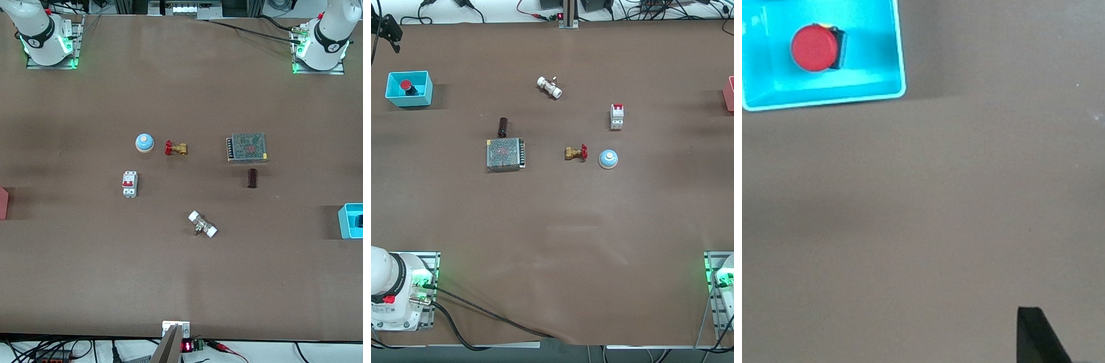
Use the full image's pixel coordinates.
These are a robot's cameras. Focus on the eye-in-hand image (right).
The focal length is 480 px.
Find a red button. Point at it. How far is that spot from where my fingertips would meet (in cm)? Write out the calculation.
Where the fingertips would meet: pixel (878, 320), depth ≈ 16.4 cm
Red button: pixel (815, 48), depth ≈ 39.4 cm
Forward = object depth − fingertip depth = 39.4 − 16.4 = 23.0 cm
Right of the fingertips ≈ -6.7 cm
Down from the fingertips ≈ -13.7 cm
Straight-line distance = √(forward² + right² + down²) = √(23.0² + (-6.7)² + (-13.7)²) = 27.6 cm
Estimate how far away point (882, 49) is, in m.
0.471
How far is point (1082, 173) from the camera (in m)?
0.491
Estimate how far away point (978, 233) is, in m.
0.506
